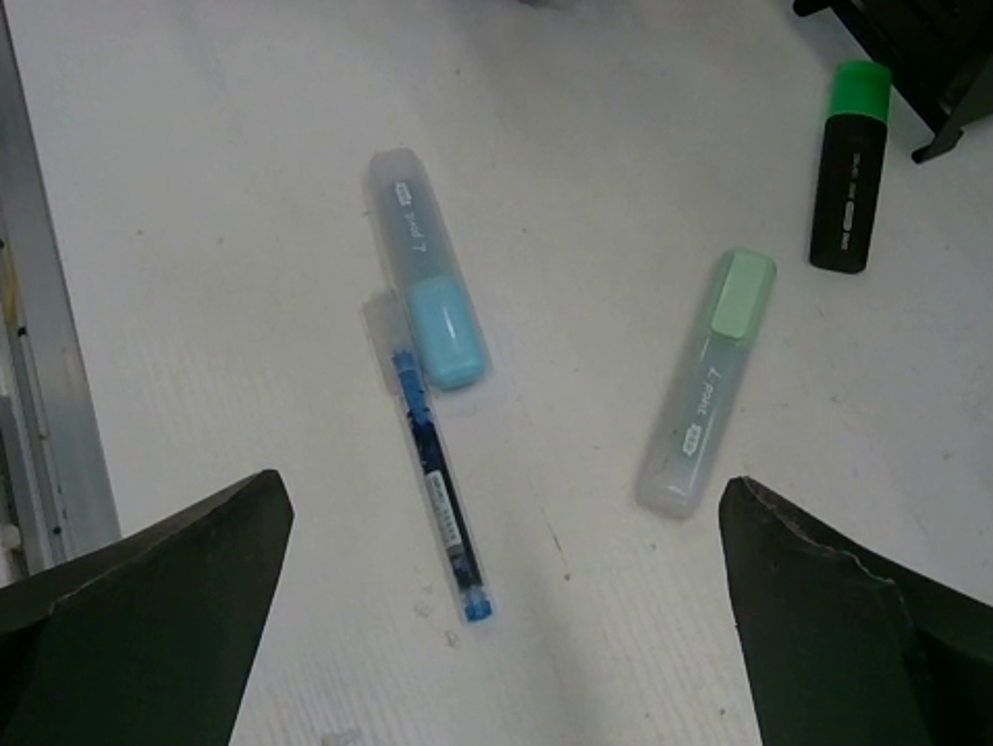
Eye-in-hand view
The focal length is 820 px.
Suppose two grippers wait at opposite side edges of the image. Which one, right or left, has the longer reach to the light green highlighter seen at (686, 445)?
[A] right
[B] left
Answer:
[B]
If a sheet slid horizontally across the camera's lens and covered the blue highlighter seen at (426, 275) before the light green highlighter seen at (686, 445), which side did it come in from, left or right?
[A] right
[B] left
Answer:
[B]
